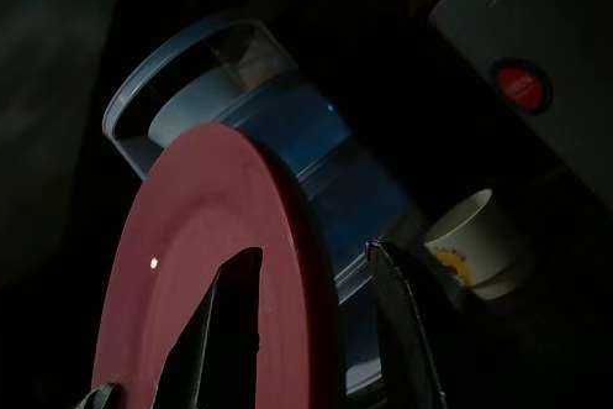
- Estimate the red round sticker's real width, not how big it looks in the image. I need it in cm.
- 2.3cm
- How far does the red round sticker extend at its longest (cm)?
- 3.7cm
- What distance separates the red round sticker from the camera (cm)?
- 33.9cm
